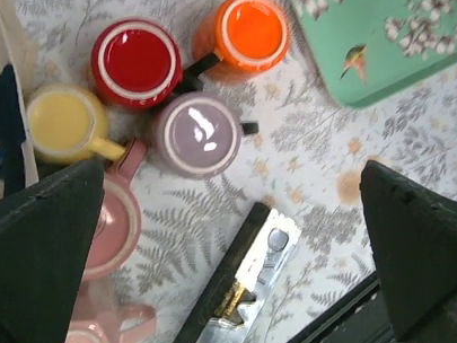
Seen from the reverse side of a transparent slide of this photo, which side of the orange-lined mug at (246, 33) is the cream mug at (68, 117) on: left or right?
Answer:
right
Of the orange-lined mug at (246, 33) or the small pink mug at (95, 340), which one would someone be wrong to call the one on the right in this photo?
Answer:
the small pink mug
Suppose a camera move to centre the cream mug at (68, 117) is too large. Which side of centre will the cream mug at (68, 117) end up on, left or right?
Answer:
right
